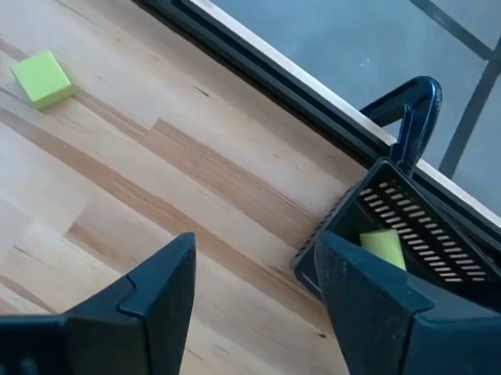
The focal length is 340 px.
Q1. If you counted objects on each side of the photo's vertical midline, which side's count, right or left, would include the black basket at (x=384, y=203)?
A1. right

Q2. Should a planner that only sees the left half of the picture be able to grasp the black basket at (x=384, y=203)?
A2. no

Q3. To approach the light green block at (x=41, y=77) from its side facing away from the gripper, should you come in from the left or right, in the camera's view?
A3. left

